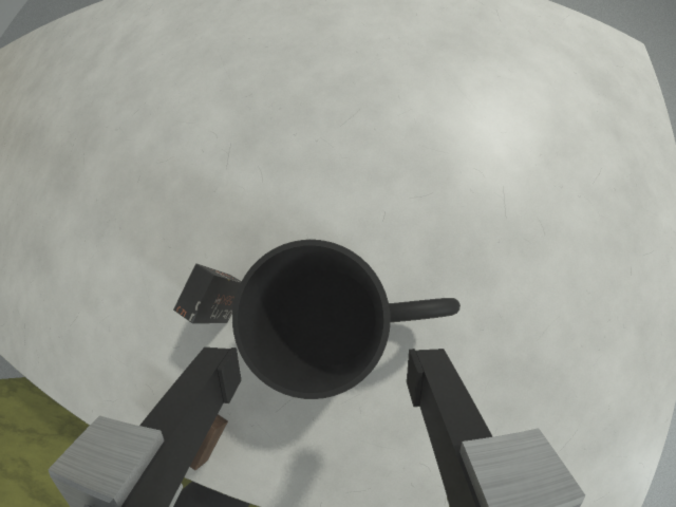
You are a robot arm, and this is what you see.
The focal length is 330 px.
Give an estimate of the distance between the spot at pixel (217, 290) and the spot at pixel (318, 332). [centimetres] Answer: 7 cm
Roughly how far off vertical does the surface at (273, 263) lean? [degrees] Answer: 1°
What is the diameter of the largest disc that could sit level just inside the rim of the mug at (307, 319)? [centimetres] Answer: 7 cm
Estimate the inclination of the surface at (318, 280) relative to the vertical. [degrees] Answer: 90°
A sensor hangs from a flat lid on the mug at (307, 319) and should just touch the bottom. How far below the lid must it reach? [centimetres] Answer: 7 cm
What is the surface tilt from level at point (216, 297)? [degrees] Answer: 90°
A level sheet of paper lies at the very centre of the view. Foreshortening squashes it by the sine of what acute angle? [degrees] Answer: 78°
